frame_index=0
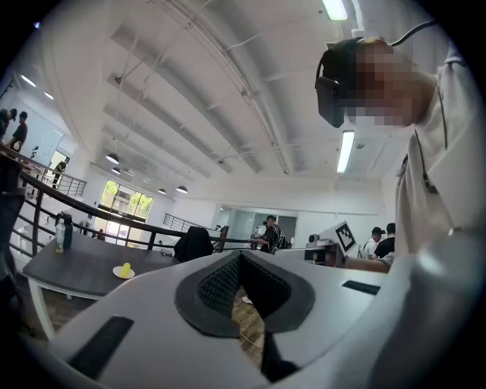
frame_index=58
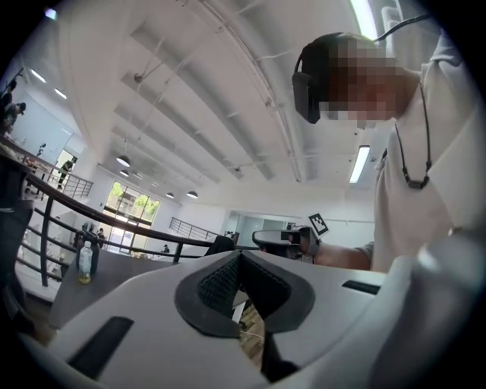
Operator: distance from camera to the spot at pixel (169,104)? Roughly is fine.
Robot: 2.1 m.
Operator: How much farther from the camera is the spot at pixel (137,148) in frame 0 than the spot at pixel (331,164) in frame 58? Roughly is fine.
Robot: 1.2 m.
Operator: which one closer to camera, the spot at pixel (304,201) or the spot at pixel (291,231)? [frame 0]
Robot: The spot at pixel (304,201).
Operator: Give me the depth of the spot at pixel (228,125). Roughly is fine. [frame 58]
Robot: 2.3 m.
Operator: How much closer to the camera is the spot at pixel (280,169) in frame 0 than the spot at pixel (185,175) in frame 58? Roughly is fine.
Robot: 1.6 m.
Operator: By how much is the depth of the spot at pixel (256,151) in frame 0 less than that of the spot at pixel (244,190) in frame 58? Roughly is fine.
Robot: 1.7 m.
